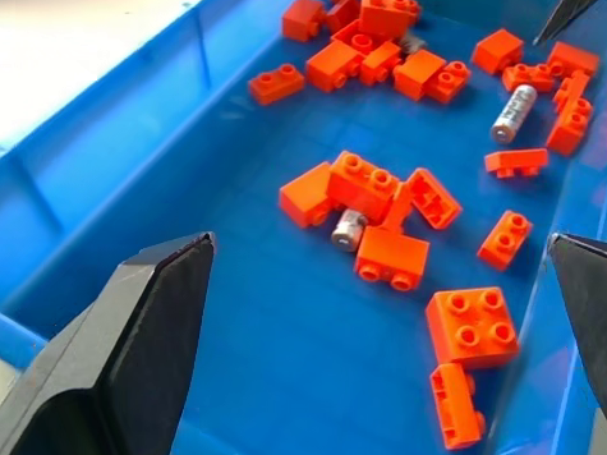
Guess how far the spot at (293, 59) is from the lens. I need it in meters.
0.317 m, roughly.
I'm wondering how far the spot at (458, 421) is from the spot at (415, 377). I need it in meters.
Approximately 0.028 m.
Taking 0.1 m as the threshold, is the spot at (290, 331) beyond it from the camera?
yes
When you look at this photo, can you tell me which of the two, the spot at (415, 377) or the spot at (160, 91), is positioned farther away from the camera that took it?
The farther one is the spot at (160, 91).
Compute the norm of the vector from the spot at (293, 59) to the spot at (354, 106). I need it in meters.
About 0.055 m.
